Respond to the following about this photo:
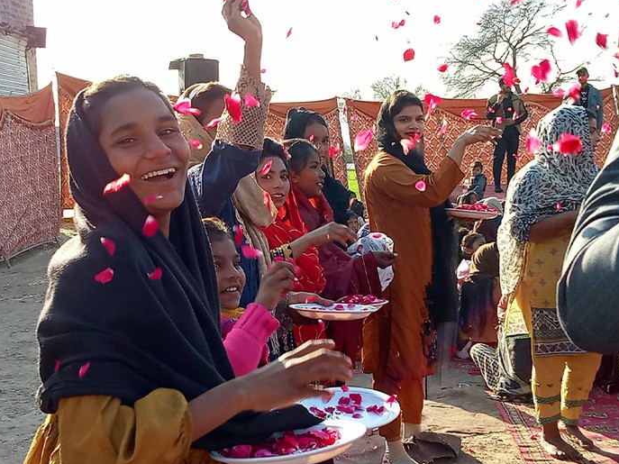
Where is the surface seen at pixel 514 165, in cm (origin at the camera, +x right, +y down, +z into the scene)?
(405, -132, 1329)

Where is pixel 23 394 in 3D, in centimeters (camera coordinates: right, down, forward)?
(-236, 134, 546)

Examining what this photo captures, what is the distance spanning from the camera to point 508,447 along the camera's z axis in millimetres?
4522

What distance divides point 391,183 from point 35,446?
9.15 ft

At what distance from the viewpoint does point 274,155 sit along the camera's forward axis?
370 centimetres

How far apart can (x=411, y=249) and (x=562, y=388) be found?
1.37 metres

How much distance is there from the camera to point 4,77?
631 inches

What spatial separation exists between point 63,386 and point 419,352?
116 inches

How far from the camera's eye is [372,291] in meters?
4.06

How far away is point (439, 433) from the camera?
4.73 m

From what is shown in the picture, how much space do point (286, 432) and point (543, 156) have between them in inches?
126

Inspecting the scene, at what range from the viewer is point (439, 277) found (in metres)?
4.16

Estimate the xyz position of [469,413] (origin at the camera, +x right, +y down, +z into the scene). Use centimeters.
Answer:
(125, 141, 522)

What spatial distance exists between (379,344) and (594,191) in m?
3.04

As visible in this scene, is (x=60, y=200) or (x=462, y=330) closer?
(x=462, y=330)

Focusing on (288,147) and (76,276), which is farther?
(288,147)

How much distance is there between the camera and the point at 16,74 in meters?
16.5

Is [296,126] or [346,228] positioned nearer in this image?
[346,228]

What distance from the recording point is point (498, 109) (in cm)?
1271

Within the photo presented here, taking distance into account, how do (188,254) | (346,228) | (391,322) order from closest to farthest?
(188,254) → (346,228) → (391,322)

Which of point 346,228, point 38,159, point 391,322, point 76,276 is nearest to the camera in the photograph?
point 76,276

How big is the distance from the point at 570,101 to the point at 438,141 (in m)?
9.62

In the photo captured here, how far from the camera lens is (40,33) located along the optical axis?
16.8 m
